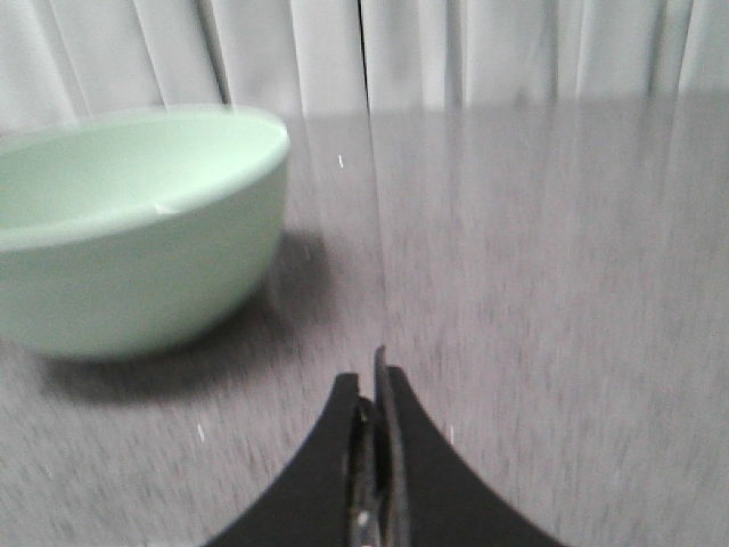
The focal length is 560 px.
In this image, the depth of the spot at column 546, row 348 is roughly 289mm.
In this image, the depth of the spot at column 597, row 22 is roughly 675mm.
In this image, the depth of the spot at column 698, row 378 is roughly 259mm.
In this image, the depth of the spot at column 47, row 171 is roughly 372mm.
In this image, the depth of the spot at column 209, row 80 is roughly 766mm.
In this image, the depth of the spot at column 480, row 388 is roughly 268mm.
